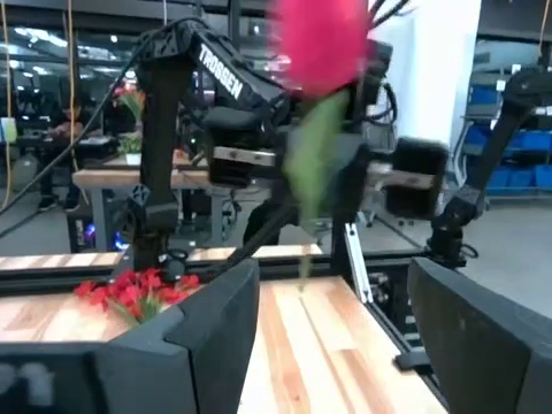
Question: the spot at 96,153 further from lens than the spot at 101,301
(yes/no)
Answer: Yes.

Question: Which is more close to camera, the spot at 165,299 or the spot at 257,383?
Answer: spot at 257,383

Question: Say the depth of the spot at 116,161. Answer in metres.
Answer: 2.06

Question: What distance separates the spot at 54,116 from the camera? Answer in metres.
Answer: 4.19

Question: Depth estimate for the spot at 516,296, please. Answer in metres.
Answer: 2.46

